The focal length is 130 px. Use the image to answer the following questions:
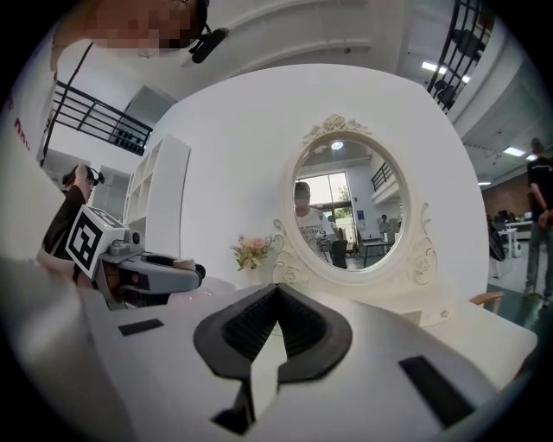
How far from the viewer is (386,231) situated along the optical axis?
42.1 cm

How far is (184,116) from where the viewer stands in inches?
49.59

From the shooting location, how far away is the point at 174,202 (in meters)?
0.822

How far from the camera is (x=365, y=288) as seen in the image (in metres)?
0.380

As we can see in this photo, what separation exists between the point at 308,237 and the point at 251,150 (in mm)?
546

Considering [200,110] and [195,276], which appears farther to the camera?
[200,110]

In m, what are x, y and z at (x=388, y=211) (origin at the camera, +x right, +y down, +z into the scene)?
(0.441, -0.035, 0.427)

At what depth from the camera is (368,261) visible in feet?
1.391

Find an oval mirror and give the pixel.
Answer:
[346,207]

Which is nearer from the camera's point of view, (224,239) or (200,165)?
(224,239)

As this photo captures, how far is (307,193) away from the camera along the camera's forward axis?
533mm

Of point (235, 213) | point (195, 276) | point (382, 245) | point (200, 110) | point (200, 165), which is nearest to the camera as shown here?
point (195, 276)

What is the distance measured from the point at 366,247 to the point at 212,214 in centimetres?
78.7

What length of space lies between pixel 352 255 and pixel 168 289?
20.90 inches

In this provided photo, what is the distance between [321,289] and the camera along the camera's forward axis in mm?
442

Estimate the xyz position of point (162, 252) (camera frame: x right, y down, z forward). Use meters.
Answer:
(-0.774, 0.221, 0.704)

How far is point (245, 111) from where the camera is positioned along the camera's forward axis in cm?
74.9

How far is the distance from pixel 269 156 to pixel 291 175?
0.184 metres
